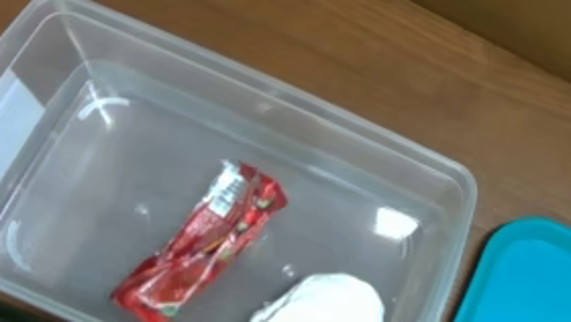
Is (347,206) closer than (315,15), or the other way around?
(347,206)

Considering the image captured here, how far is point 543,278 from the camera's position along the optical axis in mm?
506

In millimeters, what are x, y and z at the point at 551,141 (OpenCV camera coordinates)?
(233, -18, 555)

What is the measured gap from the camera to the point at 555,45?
0.55 metres

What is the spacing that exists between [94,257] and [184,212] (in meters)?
0.07

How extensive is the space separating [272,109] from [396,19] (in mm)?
175

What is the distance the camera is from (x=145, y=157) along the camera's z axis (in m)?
0.54

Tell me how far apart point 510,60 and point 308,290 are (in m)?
0.29

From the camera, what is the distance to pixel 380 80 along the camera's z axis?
0.57 m

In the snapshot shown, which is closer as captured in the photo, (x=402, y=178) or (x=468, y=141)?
(x=402, y=178)

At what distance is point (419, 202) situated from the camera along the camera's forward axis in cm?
51.0

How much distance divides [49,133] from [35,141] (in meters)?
0.01

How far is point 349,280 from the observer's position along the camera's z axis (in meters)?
0.47

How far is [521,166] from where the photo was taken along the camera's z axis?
545 mm

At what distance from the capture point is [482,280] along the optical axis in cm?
50.1

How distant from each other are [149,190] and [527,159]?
30.9 cm

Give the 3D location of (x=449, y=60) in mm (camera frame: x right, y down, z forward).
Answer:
(146, -89, 580)

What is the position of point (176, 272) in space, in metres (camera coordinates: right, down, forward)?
(-0.074, 0.078, 0.477)

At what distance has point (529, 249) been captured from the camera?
0.51 metres

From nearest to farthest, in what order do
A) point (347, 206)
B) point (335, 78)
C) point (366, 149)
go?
point (366, 149)
point (347, 206)
point (335, 78)

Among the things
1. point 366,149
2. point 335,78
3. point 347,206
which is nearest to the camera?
point 366,149

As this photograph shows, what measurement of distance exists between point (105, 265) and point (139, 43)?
0.529ft
